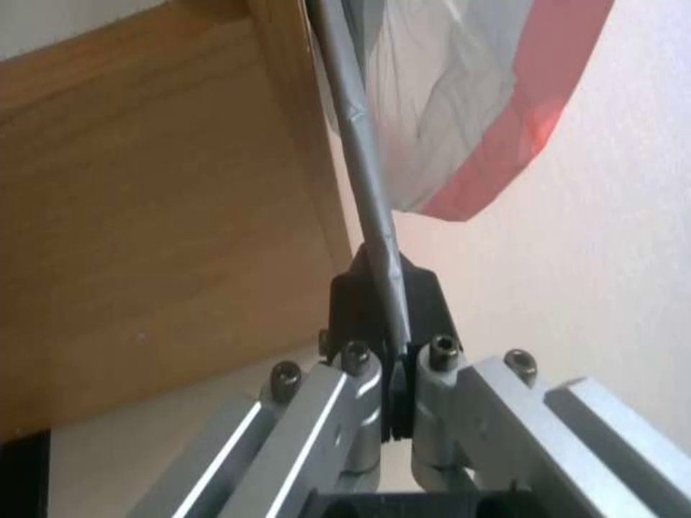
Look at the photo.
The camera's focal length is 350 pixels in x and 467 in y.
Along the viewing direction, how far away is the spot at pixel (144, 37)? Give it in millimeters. 96 mm from the camera.
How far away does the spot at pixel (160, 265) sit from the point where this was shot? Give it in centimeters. About 18.4 cm from the camera.
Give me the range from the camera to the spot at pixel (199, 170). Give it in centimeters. Maybe 13.4 cm.
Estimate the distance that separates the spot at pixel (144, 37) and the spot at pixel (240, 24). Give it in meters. About 0.028 m apart.
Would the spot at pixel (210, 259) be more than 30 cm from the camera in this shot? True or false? false
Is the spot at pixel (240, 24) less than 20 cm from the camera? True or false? true
